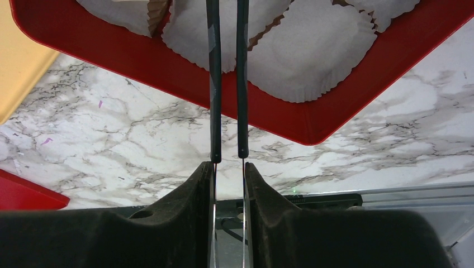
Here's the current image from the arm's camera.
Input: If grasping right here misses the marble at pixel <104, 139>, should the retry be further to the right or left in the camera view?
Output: left
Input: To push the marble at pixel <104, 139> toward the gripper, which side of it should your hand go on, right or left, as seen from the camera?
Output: left
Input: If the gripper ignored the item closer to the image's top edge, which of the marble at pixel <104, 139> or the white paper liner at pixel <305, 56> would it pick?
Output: the marble
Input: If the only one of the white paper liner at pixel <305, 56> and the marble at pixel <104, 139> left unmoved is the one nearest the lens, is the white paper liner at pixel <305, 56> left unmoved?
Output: yes
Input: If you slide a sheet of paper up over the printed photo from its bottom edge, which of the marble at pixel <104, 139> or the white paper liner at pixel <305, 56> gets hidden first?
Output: the marble
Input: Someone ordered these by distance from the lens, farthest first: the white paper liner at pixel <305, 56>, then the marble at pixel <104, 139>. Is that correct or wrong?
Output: wrong
